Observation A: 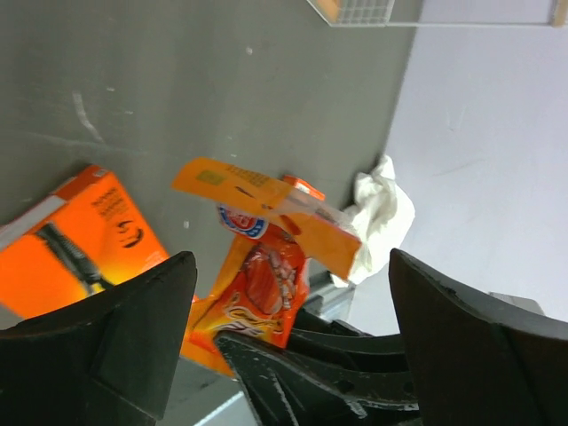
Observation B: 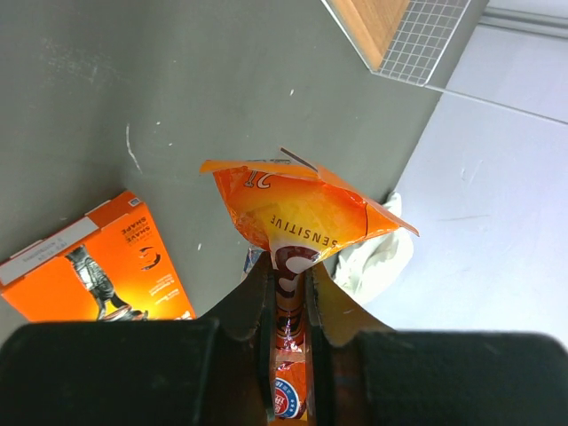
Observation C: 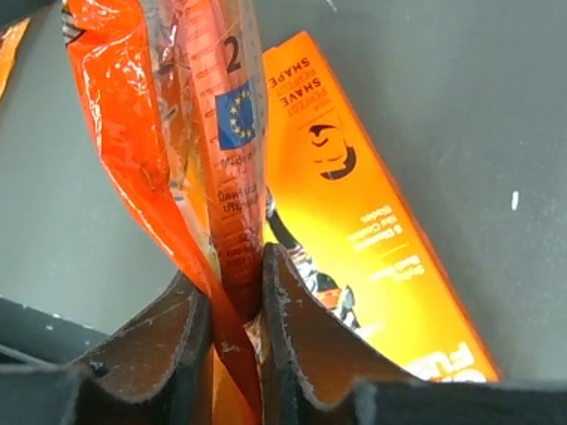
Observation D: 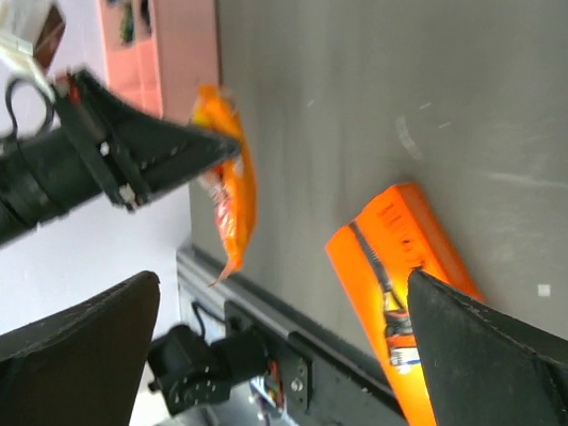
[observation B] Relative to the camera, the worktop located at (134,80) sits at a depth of 0.228 m.
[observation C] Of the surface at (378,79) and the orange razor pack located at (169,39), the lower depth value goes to the orange razor pack located at (169,39).
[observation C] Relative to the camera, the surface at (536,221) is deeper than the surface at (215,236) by 0.143 m.
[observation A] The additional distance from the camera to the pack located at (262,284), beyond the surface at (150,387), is 0.064 m.
